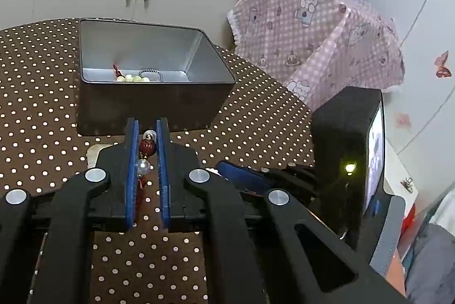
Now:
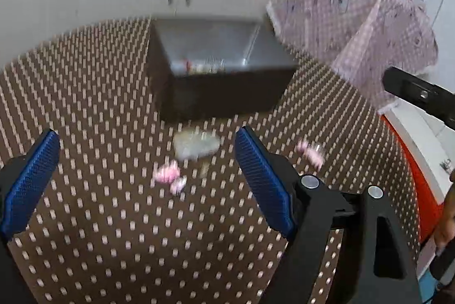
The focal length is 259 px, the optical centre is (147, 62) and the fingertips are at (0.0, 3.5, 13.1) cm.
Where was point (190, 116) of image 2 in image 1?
[110, 129]
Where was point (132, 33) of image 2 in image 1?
[73, 34]
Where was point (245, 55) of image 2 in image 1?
[183, 66]
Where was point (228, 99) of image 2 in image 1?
[155, 111]
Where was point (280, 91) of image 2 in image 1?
[217, 106]
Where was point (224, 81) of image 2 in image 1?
[147, 92]
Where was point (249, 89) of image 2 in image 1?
[181, 102]
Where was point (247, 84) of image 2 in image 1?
[177, 97]
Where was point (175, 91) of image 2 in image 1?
[89, 100]
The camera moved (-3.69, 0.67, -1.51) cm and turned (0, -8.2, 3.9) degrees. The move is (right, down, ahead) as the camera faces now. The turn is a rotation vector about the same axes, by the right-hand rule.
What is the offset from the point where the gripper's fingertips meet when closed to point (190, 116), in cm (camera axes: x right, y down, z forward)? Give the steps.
In image 1: (110, 129)
Lens distortion: small
Corrected for the turn = (110, 129) rotated by (0, 8.2, -3.9) degrees = (152, 129)
Parallax in x = 152 - 190 = -38 px
Pixels from centre = 152 - 147 = 5 px
Depth = (focal length * move right - pixels from centre * move ahead) / parallax = (259 * (-3.69) - 5 * (-1.51)) / (-38) = (-955.71 - (-7.55)) / (-38) = -948.16 / (-38) = 25.0 cm
Right of the camera ≈ 4.3 cm
Down from the camera ≈ 5.4 cm
Offset = (right, down, depth) - fingertips = (4.3, 5.4, 25.0) - (0.0, 3.5, 13.1) = (4.3, 1.9, 11.9) cm
Is that point where the fingertips would close? no
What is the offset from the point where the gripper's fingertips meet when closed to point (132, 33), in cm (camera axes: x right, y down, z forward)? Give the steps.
In image 1: (73, 34)
Lens distortion: too large to triangulate
Depth ≈ 37.4 cm
Right of the camera = (x - centre x) * depth / focal length = (132 - 147) * 37.4 / 259 = -2.2 cm
Down from the camera = (y - centre y) * depth / focal length = (33 - 62) * 37.4 / 259 = -4.2 cm
Offset = (right, down, depth) - fingertips = (-2.2, -4.2, 37.4) - (0.0, 3.5, 13.1) = (-2.2, -7.7, 24.3) cm
Is that point where the fingertips would close? no
